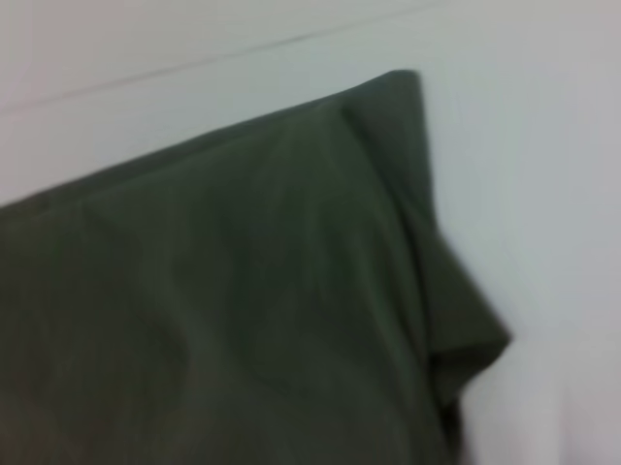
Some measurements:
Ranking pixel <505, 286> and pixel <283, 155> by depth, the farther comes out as pixel <283, 155>.
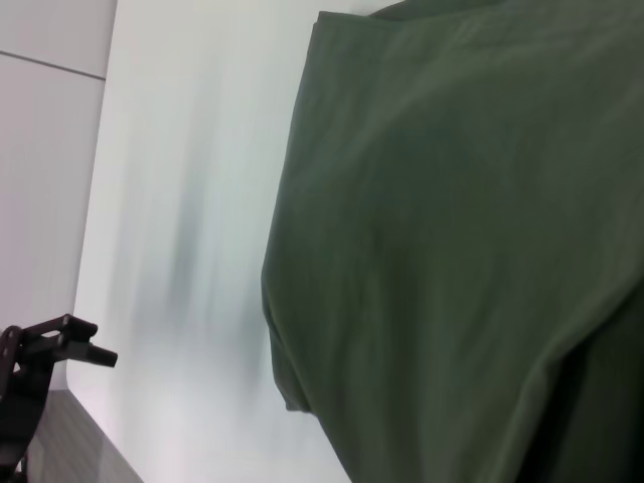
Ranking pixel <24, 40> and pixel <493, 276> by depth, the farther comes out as pixel <24, 40>.
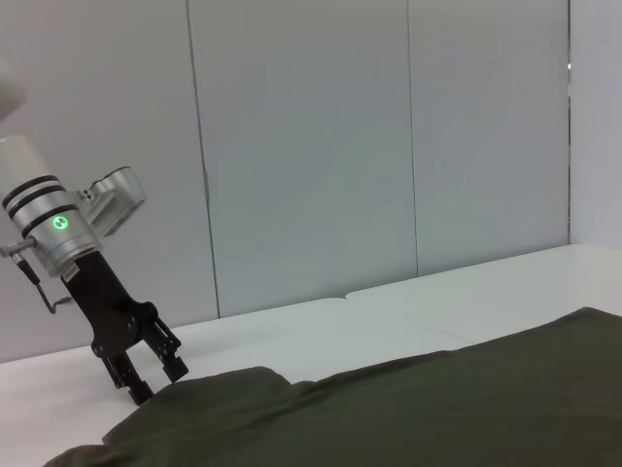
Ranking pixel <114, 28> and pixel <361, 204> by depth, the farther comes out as pixel <361, 204>.
